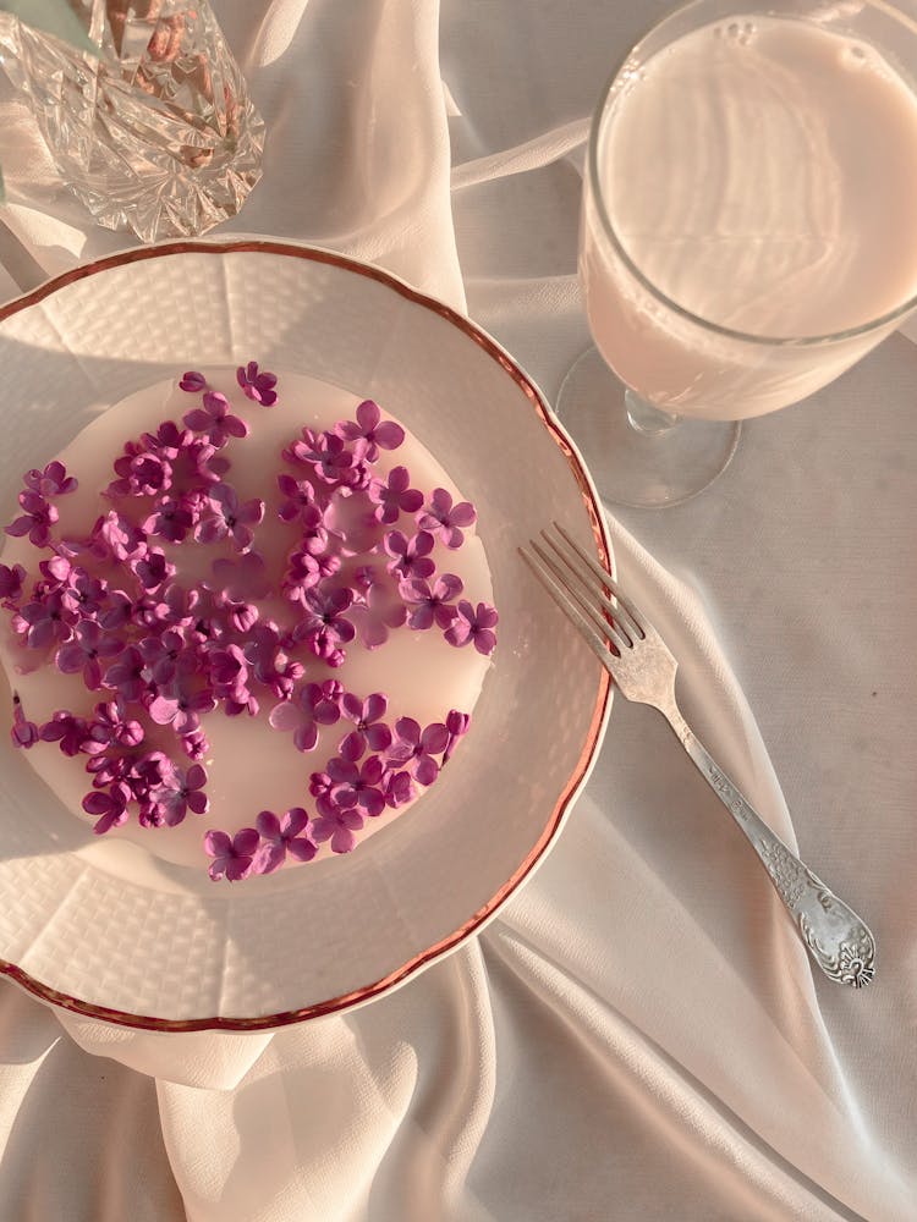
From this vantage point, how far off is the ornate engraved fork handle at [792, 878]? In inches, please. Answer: 22.1 in
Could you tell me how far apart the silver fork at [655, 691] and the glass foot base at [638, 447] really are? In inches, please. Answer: 3.8 in
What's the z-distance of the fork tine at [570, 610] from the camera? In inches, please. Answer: 20.8 in
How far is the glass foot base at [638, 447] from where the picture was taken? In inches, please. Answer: 23.3 in
